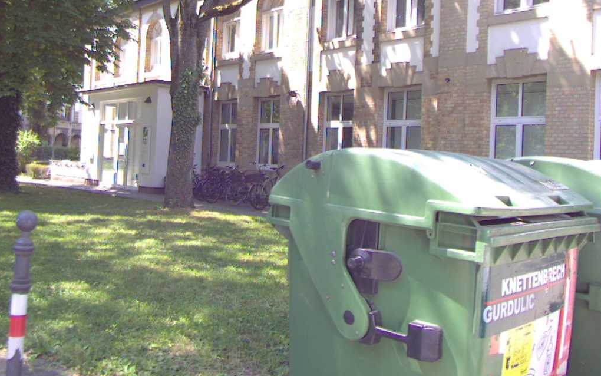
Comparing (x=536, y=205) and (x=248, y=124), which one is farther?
(x=248, y=124)

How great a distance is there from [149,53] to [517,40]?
51.7 feet

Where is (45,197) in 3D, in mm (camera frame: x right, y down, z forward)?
(-5924, 225, 12901)

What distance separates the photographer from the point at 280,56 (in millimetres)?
17931

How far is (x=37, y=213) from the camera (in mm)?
9784

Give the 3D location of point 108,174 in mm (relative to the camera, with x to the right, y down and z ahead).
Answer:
(-8737, -570, 25548)

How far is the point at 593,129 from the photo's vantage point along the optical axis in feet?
40.0

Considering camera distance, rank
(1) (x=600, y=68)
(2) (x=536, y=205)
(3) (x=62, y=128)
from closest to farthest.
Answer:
1. (2) (x=536, y=205)
2. (1) (x=600, y=68)
3. (3) (x=62, y=128)

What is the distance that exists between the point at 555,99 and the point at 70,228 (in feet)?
32.0

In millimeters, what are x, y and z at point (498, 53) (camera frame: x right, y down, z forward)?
(4282, -2847, 13138)

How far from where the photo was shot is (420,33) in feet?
47.7

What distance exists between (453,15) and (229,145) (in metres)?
9.16

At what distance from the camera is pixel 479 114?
44.5 ft

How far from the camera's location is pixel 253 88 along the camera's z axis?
61.5ft

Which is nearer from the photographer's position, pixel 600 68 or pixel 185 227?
pixel 185 227

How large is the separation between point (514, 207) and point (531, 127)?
12.0 meters

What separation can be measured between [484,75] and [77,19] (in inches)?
393

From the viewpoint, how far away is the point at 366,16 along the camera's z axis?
616 inches

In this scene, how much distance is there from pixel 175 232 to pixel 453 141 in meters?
7.71

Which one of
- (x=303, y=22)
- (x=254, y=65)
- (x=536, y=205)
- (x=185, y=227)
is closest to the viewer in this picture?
(x=536, y=205)

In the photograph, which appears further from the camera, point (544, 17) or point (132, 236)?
point (544, 17)

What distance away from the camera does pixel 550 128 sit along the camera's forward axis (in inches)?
493

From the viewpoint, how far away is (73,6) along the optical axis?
1433cm
